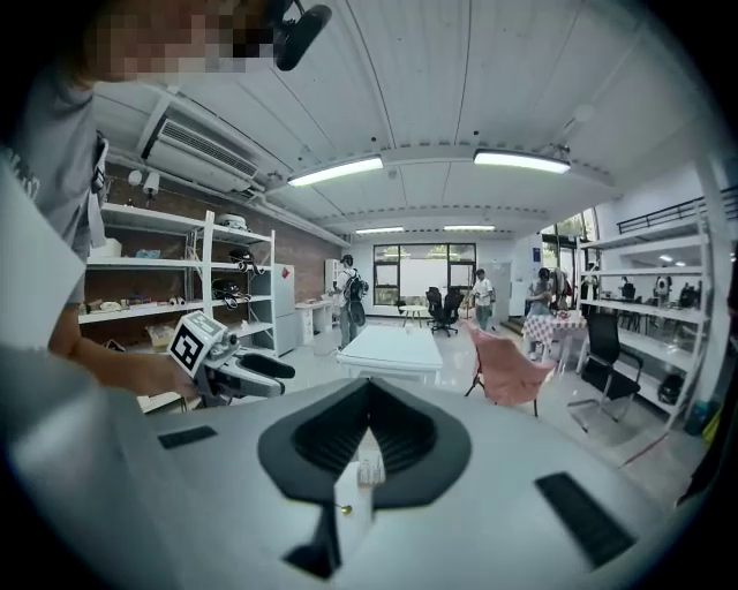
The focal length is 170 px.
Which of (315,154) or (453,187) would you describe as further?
(453,187)

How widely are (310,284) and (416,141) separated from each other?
11.894 feet

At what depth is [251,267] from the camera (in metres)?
1.903

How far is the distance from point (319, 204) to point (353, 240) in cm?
174.8

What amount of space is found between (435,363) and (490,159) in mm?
1947

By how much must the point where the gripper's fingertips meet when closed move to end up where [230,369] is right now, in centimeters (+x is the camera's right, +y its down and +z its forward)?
(-19.9, 5.9, 9.3)

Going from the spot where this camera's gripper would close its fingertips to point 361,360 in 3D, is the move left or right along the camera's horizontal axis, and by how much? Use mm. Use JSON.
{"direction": "left", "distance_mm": 51}

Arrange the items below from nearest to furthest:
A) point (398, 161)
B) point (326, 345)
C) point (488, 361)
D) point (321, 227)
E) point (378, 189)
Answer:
1. point (488, 361)
2. point (398, 161)
3. point (378, 189)
4. point (326, 345)
5. point (321, 227)

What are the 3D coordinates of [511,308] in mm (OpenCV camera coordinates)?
(3999, 450, 4200)

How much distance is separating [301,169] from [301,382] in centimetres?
281.5

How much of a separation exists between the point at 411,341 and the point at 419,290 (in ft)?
11.386

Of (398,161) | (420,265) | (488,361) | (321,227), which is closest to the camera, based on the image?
(488,361)

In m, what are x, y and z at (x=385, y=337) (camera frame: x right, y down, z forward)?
(0.109, 0.350, 1.336)

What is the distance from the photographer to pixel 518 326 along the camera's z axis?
3.575 m

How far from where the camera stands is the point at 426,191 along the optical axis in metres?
2.724

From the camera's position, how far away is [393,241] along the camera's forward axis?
4662 mm

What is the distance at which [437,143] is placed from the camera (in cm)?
155.1

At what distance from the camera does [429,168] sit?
207.9 cm

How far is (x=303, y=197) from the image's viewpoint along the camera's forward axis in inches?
114.01

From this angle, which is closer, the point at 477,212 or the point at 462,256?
the point at 477,212

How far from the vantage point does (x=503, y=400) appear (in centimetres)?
99.8

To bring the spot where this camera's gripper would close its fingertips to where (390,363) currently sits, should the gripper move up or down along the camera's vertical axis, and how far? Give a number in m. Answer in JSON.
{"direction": "down", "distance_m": 0.332}

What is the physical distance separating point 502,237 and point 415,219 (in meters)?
2.757

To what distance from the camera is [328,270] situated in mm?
4713

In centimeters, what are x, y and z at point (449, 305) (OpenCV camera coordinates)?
(169.9, 29.5, 363.2)

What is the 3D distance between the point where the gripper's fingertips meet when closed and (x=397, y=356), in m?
0.936

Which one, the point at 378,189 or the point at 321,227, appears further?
the point at 321,227
